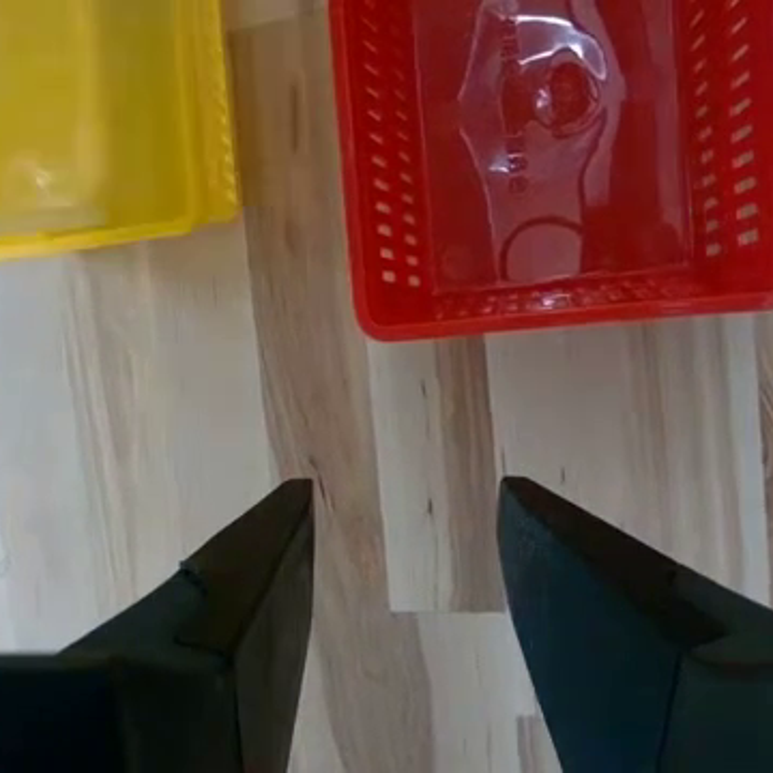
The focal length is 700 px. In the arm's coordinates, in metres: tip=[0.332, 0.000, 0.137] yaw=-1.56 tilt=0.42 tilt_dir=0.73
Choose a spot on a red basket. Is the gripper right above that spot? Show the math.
Red basket: at (572, 127)
Where the gripper would land: (497, 429)
Gap right in the picture ~ 0.025 m
Gap up in the picture ~ 0.106 m
Picture right, in the arm's axes = (cos(yaw), sin(yaw)) = (cos(-1.56), sin(-1.56)) = (0.011, -1.000)
Picture up, in the arm's axes = (-sin(yaw), cos(yaw)) = (1.000, 0.011)
Move = gap right * picture right + gap up * picture up = 0.025 * (0.011, -1.000) + 0.106 * (1.000, 0.011) = (0.106, -0.024) m
Target = tip + move = (0.332, 0.000) + (0.106, -0.024) = (0.438, -0.024) m
Length of the move = sqrt(0.106**2 + (-0.024)**2) = 0.109 m
Lined up (within 0.02 m)? 0.109 >= 0.02, so no
